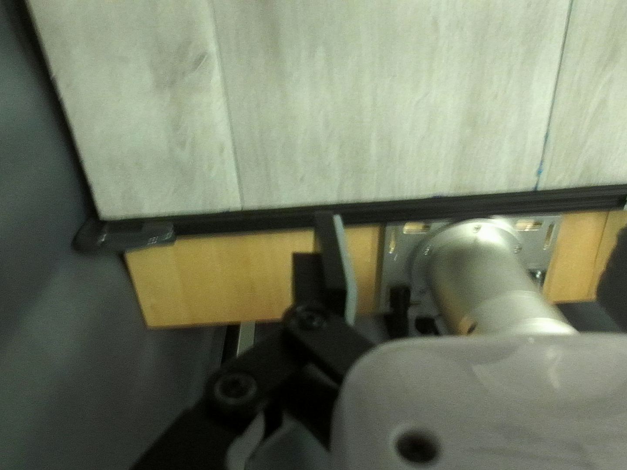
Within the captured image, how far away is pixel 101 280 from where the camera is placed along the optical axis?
495 mm

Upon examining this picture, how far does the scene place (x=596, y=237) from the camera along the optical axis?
529 millimetres

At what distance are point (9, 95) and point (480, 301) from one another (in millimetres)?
450

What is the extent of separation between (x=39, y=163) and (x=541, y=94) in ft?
1.547

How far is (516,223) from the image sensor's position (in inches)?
20.48

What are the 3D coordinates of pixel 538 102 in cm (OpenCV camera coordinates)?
(21.1, -12.4, 45.6)

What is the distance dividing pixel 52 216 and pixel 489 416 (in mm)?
456

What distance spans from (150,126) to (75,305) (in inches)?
7.50

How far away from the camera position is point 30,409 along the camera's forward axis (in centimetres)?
36.3

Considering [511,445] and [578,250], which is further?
[578,250]

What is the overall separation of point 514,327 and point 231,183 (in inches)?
11.50

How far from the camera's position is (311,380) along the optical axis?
0.104 metres

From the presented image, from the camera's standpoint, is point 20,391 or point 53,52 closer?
point 20,391

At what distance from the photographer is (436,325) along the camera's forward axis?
1.908 ft

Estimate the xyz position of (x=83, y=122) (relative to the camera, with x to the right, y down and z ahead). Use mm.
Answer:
(-224, -109, 443)

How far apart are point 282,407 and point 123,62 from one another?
40.7 cm

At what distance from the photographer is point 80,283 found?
0.460 m

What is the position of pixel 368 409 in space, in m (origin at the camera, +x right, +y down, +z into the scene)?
(0.008, 0.027, 0.072)

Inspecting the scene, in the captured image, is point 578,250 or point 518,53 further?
point 578,250

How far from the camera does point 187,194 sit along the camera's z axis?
1.597ft

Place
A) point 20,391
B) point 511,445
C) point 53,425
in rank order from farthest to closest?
point 53,425 → point 20,391 → point 511,445

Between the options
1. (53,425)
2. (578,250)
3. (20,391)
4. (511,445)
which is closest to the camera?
(511,445)

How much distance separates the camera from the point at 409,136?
1.532 feet
